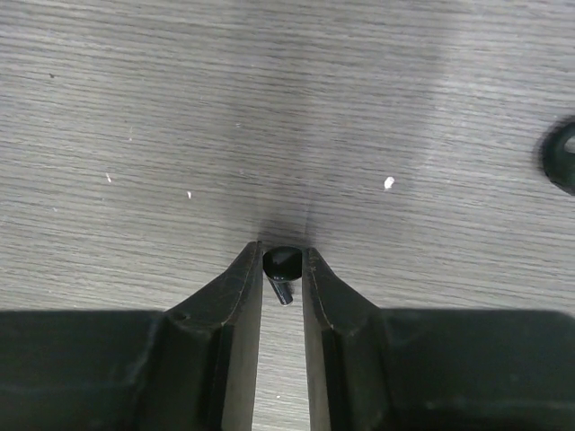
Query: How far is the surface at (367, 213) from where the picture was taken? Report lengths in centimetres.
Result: Around 14.1 centimetres.
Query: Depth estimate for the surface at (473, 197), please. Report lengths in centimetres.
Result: Around 13.4 centimetres.
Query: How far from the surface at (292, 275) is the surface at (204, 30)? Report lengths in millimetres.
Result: Around 97 millimetres.
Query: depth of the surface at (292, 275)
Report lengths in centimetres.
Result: Around 14.8 centimetres.
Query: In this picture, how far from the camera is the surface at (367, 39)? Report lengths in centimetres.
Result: Around 11.4 centimetres.
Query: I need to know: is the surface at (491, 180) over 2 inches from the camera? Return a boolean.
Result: True
